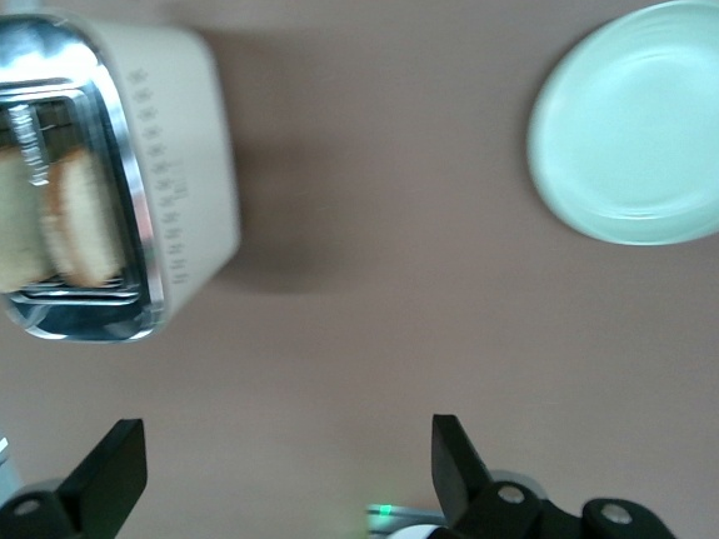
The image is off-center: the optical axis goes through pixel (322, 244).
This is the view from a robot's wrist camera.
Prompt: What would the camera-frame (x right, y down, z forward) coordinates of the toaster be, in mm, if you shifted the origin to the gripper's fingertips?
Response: (-173, -169, 153)

